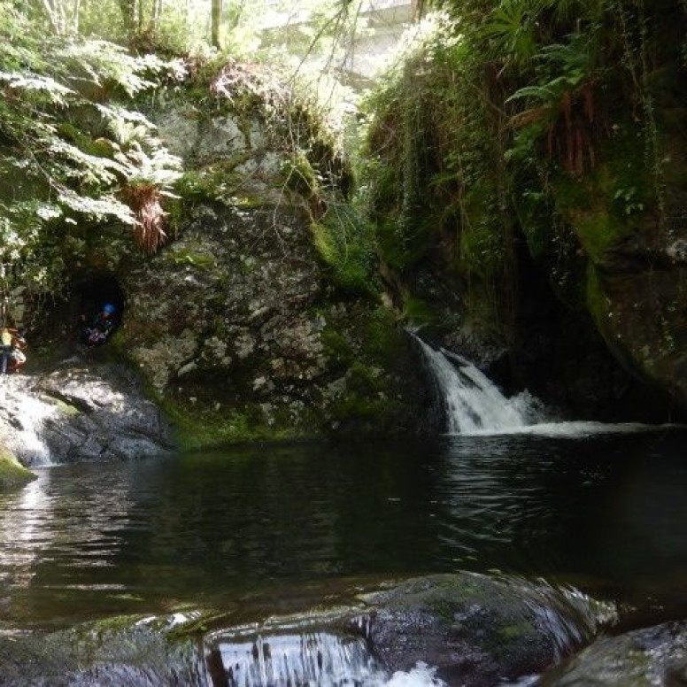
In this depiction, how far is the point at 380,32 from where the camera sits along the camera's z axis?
23.2m

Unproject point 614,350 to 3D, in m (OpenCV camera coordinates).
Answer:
(3.26, 0.08, 7.93)

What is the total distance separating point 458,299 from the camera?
512 inches

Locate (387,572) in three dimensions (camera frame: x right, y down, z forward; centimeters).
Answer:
(27, 143, 411)

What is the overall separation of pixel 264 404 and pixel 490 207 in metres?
4.98

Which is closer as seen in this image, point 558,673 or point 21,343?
point 558,673

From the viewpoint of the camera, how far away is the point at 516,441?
9484 millimetres

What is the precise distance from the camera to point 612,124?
731 centimetres

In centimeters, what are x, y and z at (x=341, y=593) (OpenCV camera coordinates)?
(-1, 136, 359)

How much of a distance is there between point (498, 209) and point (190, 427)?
238 inches

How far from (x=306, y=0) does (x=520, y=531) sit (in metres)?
12.8

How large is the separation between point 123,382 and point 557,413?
7.47 m

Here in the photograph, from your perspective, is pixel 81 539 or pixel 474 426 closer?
pixel 81 539

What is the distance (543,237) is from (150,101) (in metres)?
8.39

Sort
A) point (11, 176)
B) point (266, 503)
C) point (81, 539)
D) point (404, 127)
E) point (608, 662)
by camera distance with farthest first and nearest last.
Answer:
1. point (404, 127)
2. point (11, 176)
3. point (266, 503)
4. point (81, 539)
5. point (608, 662)

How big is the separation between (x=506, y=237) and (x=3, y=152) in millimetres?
7943

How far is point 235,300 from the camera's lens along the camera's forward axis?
11820mm

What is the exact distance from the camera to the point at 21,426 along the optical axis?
912 cm

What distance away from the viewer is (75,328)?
12055 mm

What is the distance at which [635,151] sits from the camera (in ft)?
23.4

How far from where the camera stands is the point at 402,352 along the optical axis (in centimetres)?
1191

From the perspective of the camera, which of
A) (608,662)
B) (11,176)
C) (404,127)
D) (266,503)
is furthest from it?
(404,127)
